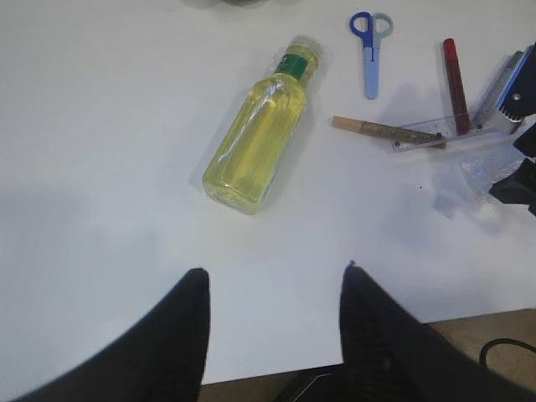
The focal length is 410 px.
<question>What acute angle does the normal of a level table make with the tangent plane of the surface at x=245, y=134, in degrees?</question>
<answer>85°.</answer>
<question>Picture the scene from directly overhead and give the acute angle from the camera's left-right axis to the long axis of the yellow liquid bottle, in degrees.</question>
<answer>66°.</answer>
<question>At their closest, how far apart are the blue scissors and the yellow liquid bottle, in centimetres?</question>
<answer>4.7 cm.</answer>
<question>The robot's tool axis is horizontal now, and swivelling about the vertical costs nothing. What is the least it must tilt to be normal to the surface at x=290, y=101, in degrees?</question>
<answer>73°.</answer>
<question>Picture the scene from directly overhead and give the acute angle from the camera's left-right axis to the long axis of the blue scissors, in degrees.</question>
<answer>90°.</answer>
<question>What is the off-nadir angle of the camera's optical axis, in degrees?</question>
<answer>18°.</answer>
